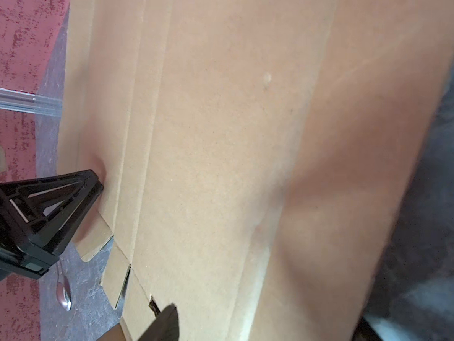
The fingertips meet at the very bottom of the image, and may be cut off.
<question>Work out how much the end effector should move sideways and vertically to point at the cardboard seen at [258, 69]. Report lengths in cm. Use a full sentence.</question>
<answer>The horizontal and vertical correction to target the cardboard seen at [258, 69] is 0.0 cm to the right and 7.5 cm up.</answer>
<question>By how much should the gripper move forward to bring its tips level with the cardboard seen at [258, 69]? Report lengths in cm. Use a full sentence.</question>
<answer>The fingertips would draw level with the cardboard seen at [258, 69] after a forward move of 6.6 cm.</answer>
